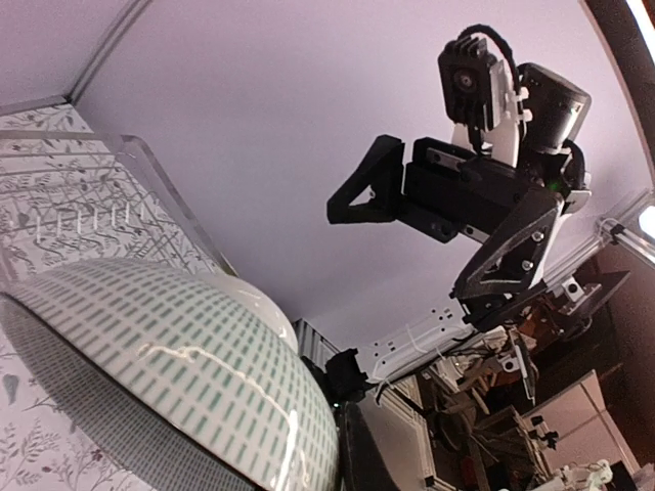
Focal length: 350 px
> Give me the depth of pixel [138, 218].
555 millimetres.
> What is the distance between the camera and pixel [116, 93]?
588 millimetres.
> I'd like the distance from the camera to pixel [99, 185].
509 millimetres.
> Find the distance between pixel [197, 48] and the camera.
555 millimetres.
> the depth at pixel [351, 444]?
71 millimetres.
> Let me know the depth of pixel [307, 280].
741 millimetres.
> How far away from the viewer does pixel [567, 428] sit?
2784 millimetres.
